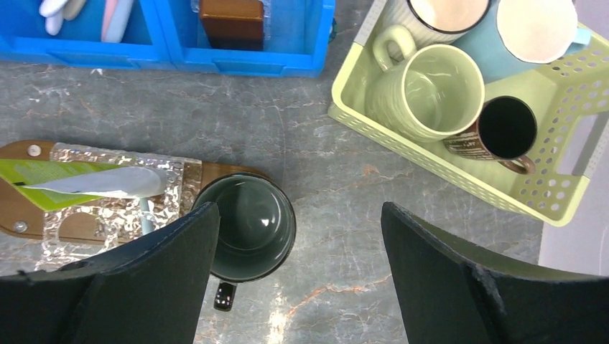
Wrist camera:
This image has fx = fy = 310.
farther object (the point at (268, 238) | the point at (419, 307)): The point at (268, 238).
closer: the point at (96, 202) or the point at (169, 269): The point at (169, 269).
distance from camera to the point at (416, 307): 0.103 metres.
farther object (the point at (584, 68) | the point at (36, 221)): The point at (584, 68).
